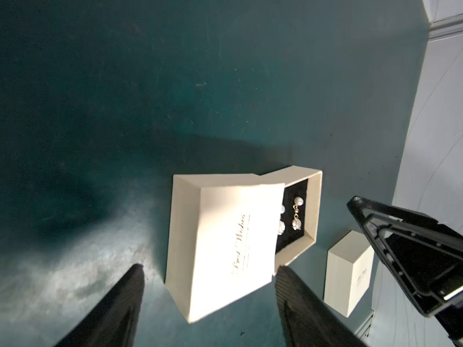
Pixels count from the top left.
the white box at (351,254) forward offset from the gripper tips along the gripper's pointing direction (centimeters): 14.3
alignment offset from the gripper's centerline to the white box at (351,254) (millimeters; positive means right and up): 212, -154
